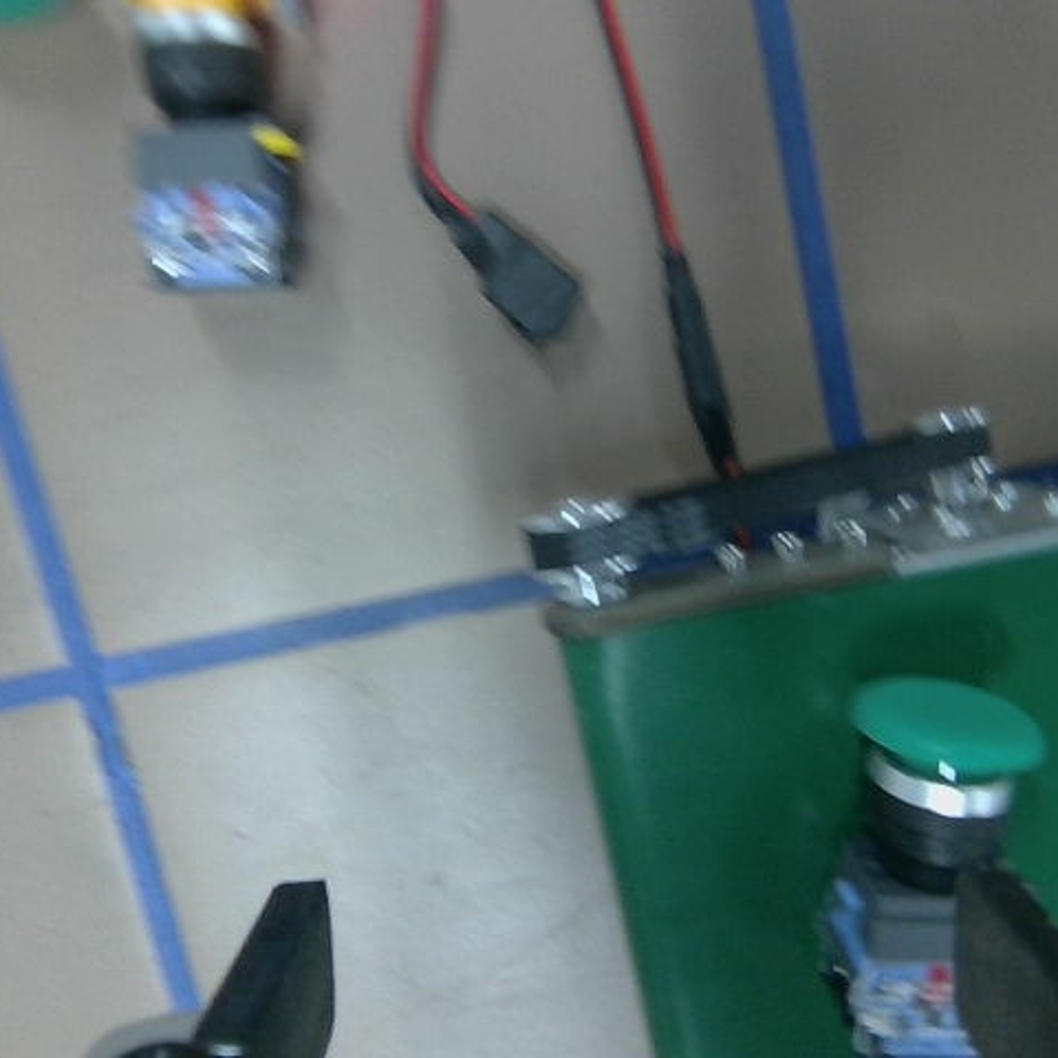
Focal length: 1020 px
(1) Determine the length of the green button at (957, 732). I need it in centimeters.
Solution: 4.2 cm
(2) How far is the green button at (957, 732) from me, looking through this camera? I need it in centimeters.
Solution: 22.7 cm
